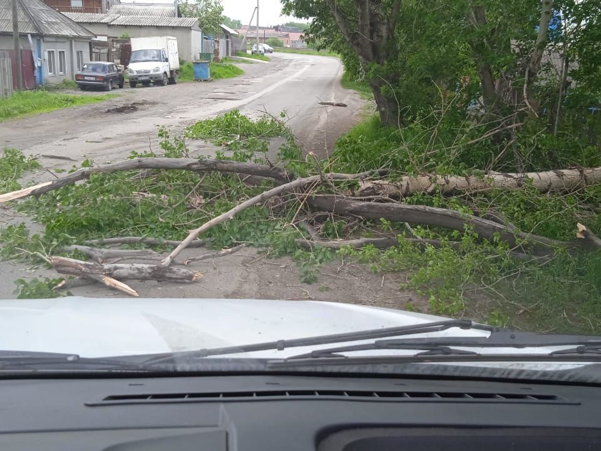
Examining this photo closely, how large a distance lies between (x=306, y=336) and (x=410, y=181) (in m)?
5.37

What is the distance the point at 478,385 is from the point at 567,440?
349 mm

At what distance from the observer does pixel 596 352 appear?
260 cm

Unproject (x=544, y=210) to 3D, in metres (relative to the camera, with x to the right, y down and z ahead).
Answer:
(2.88, -0.17, 7.56)

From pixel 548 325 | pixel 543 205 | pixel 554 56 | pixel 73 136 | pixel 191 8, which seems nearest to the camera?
pixel 548 325

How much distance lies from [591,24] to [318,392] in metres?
7.99

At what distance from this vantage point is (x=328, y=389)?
210cm

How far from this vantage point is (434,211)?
721 centimetres

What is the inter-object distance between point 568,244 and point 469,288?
4.23 feet

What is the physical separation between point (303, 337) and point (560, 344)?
107cm

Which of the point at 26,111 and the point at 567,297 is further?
the point at 26,111

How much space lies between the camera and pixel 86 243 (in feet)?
22.6

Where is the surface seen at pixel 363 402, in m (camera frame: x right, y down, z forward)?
(0.20, 0.56, 2.02)

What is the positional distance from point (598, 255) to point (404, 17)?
22.2ft

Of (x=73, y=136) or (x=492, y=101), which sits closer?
(x=492, y=101)

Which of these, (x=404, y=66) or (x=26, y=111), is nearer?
(x=404, y=66)

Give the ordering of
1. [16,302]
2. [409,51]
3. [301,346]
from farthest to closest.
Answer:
[409,51] → [16,302] → [301,346]

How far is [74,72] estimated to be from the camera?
1348 inches

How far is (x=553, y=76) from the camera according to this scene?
9.43 m

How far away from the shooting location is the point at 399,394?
2.12 metres

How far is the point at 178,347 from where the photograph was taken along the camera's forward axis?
257 cm

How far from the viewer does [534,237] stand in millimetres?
6794

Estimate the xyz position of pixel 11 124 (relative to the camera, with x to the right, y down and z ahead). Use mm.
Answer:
(-8268, -2875, 18154)
